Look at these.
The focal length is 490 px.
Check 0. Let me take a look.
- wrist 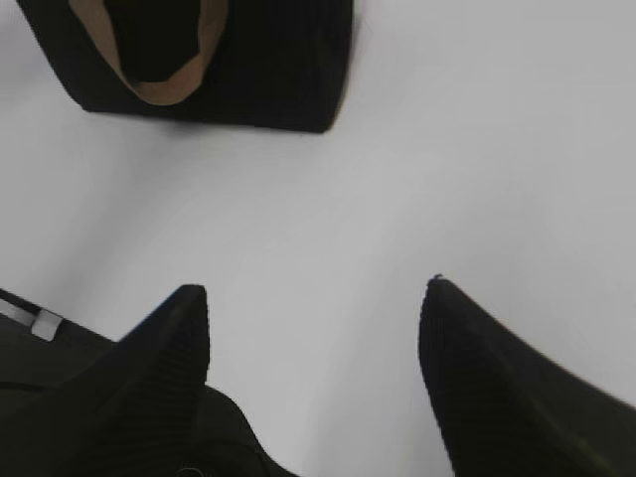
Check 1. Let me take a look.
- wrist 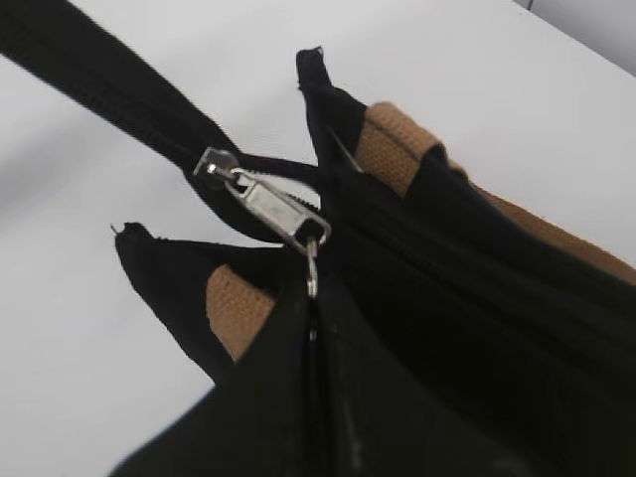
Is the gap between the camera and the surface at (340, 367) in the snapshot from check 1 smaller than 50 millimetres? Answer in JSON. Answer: {"value": false}
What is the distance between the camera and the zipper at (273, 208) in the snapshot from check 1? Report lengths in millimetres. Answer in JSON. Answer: {"value_mm": 138}
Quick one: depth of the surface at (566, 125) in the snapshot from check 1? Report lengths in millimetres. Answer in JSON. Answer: {"value_mm": 360}
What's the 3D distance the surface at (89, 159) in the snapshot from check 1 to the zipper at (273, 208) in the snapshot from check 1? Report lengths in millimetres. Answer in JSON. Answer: {"value_mm": 328}
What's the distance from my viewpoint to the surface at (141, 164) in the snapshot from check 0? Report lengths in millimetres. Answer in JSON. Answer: {"value_mm": 438}
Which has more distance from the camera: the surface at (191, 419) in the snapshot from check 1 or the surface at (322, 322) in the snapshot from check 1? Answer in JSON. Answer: {"value": "surface at (322, 322) in the snapshot from check 1"}
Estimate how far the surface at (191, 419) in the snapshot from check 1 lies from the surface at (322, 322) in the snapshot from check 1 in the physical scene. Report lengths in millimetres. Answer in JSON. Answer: {"value_mm": 37}
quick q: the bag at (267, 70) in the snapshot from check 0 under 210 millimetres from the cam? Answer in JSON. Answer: {"value": false}
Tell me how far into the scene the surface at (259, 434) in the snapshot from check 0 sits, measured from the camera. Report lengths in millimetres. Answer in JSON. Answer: {"value_mm": 325}
